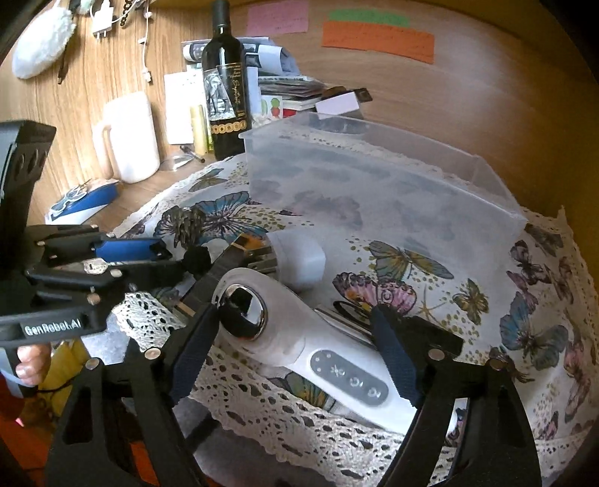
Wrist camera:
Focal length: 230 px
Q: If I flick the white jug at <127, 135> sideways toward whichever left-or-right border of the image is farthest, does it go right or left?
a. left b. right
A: b
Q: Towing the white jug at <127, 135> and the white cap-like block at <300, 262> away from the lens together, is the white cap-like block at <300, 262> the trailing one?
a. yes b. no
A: a
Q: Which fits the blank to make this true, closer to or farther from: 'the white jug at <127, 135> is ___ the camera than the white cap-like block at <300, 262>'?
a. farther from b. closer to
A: a
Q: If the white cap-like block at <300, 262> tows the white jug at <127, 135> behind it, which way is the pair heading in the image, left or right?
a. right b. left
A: a
